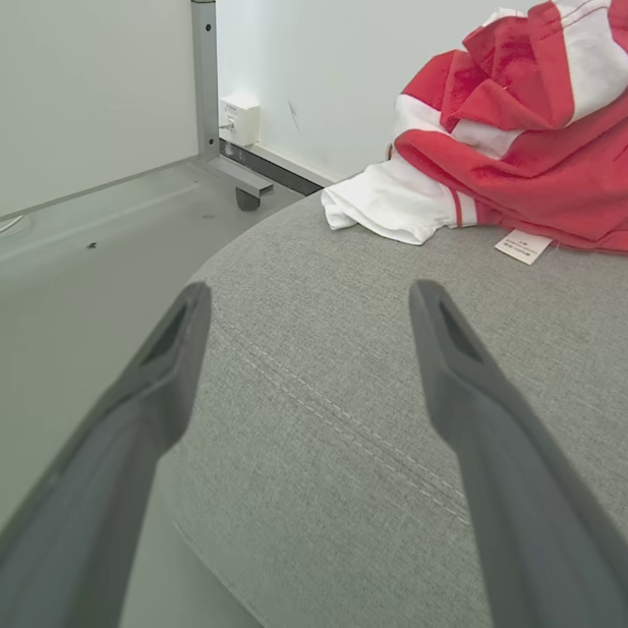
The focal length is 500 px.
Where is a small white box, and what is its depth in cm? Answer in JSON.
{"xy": [237, 127], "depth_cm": 106.6}
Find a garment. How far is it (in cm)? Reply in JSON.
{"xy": [545, 117], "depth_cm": 26.0}
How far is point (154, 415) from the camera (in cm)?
8.0
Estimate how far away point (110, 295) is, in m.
0.79
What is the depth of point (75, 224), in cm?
95.5
